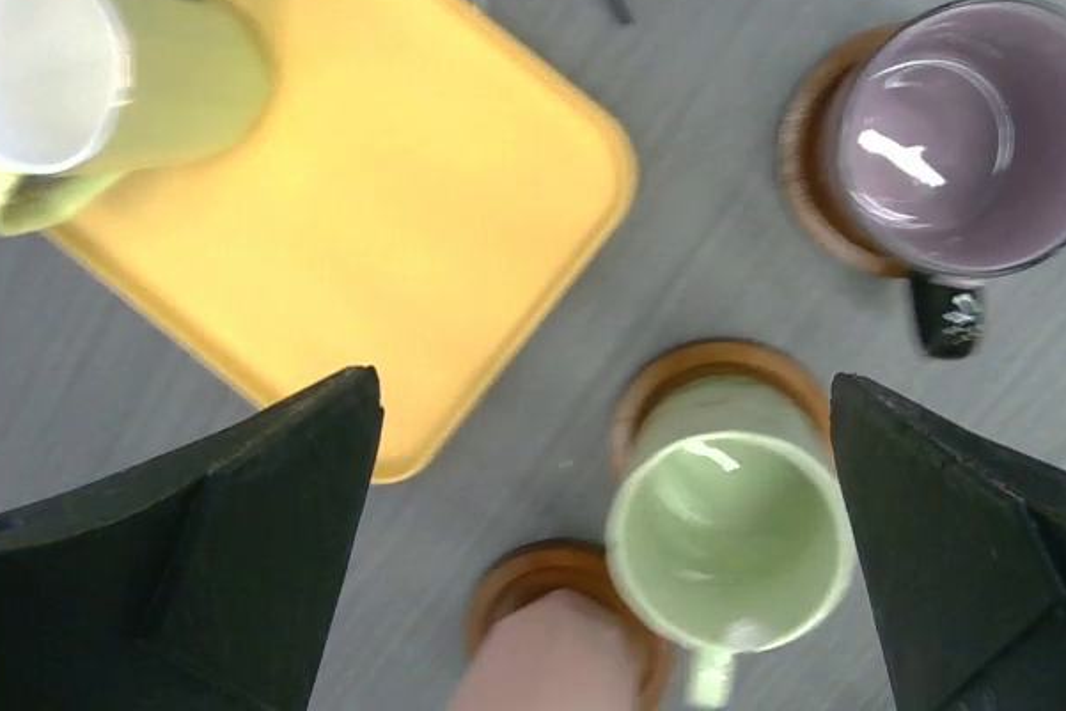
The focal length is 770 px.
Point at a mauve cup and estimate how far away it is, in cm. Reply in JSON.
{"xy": [962, 153], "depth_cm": 32.7}
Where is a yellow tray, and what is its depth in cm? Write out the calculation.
Pixel: (378, 242)
Opposite edges: (190, 350), (466, 3)
Span in pixels = sqrt((466 - 190)^2 + (350 - 3)^2) = 443 px
Actual span ≈ 22.6 cm
Depth = focal length * actual span / span in pixels = 770 * 22.6 / 443 = 39.3 cm
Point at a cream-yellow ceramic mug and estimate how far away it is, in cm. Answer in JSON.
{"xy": [91, 77], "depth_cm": 29.6}
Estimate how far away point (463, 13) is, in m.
0.35
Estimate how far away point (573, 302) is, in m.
0.37
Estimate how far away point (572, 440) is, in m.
0.38
